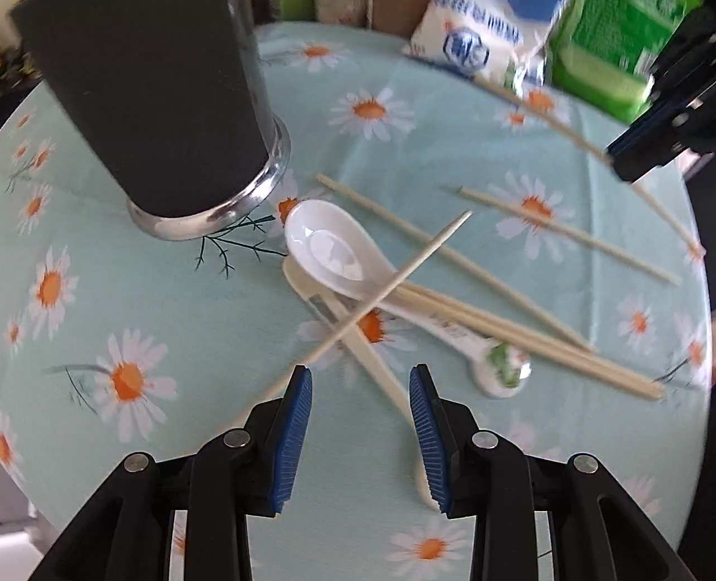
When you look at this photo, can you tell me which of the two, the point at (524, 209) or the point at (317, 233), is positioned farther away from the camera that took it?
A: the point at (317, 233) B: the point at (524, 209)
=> B
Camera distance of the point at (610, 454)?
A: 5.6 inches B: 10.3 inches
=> A
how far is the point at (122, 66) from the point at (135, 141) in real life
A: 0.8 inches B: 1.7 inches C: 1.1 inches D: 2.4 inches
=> B
